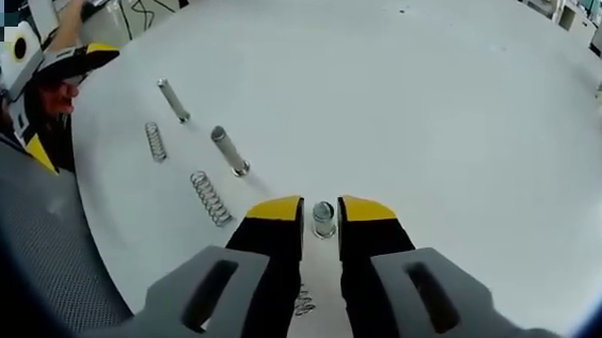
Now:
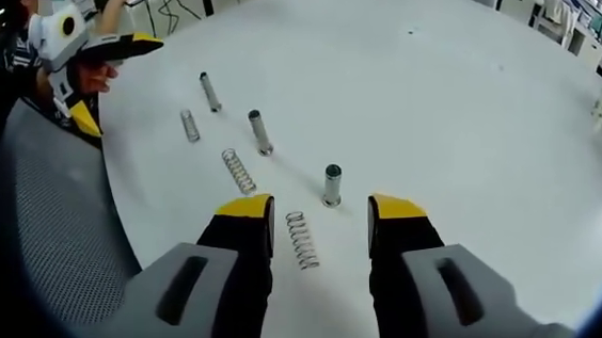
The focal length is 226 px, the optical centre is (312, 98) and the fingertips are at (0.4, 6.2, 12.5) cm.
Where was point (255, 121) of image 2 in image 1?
[221, 140]
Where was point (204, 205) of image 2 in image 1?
[177, 238]
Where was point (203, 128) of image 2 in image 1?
[170, 144]
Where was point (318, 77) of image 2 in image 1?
[298, 71]
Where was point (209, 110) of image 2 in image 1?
[178, 120]
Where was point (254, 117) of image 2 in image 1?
[219, 136]
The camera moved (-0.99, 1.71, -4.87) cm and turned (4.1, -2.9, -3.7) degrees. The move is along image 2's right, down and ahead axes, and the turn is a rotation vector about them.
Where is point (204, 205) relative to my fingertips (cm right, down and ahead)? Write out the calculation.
Same point in image 1: (177, 238)
Lens distortion: too large to triangulate
Estimated depth ≈ 18.6 cm
Right of the camera ≈ -10.7 cm
Down from the camera ≈ 10.5 cm
From the fingertips = (right, down, depth) − fingertips = (-10.7, 10.5, 18.6) − (0.4, 6.2, 12.5) = (-11.1, 4.3, 6.1) cm
Would the fingertips close on that exact spot? no
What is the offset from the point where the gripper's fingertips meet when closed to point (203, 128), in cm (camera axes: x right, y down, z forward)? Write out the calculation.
Same point in image 1: (170, 144)
Lens distortion: too large to triangulate
Estimated depth ≈ 26.4 cm
Right of the camera ≈ -14.0 cm
Down from the camera ≈ 3.8 cm
From the fingertips = (right, down, depth) − fingertips = (-14.0, 3.8, 26.4) − (0.4, 6.2, 12.5) = (-14.4, -2.4, 13.9) cm
Would the fingertips close on that exact spot? no
